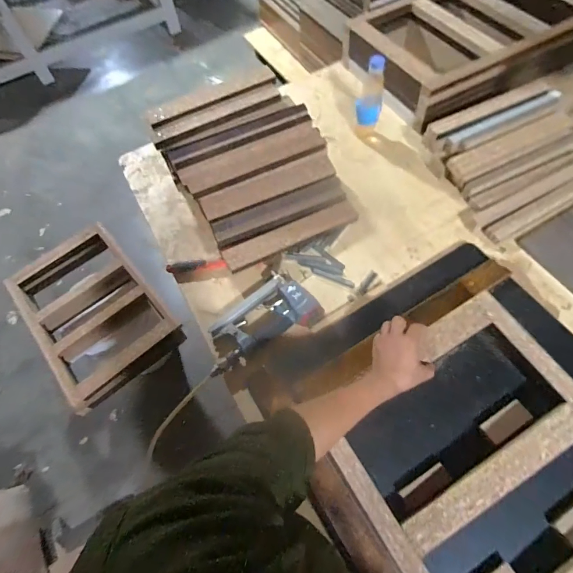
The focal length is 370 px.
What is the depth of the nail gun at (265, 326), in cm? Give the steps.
Edge pixels: (211, 373), (323, 313)
Physical size ≈ 24.8 cm
Apparent size = √((323 − 211)² + (373 − 313)²) = 127 px
Depth = focal length × physical size / apparent size = 370 × 24.8 / 127 = 72.3 cm
